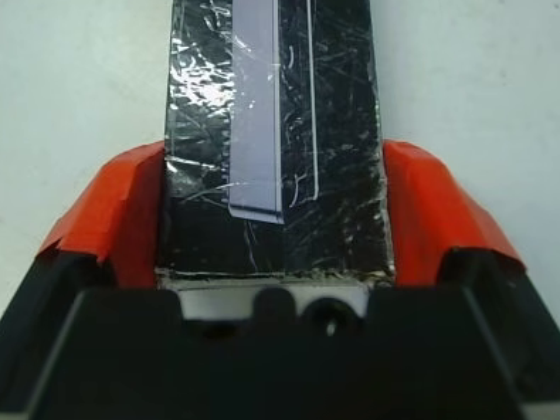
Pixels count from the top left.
What's the camera's distance to the point at (x=240, y=214)? (in millimetres) Just the number. 107
Give me the range from the camera to the lid near (x=274, y=51). (in millimetres) Just the number. 117
Estimate the camera's range to the point at (x=165, y=241). (in millimetres) Just the number. 106
Let me know the depth of the point at (x=372, y=268). (in millimetres) Just the number. 104
From the camera, how far is the point at (x=416, y=175)? (in millimetres) Just the number. 98
depth from camera for the point at (x=227, y=268)
(in millimetres) Just the number. 104
How far is the lid near (x=274, y=51) from the point at (x=372, y=268)? (in millimetres) Just the number. 64
